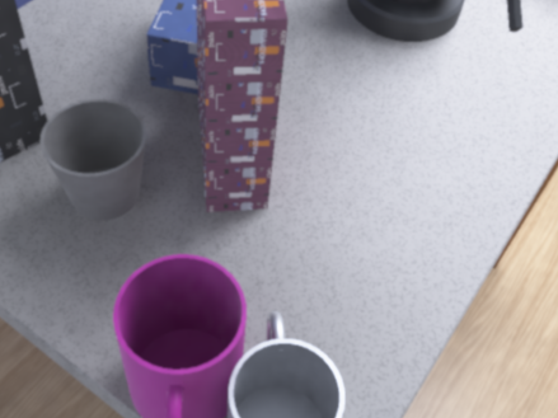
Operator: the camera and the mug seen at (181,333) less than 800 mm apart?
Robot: Yes.
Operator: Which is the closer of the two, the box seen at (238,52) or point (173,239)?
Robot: The box seen at (238,52).
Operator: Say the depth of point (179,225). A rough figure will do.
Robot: 632 mm.
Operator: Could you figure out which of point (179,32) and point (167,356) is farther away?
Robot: Point (179,32).
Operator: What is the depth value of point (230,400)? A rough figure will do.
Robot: 456 mm.
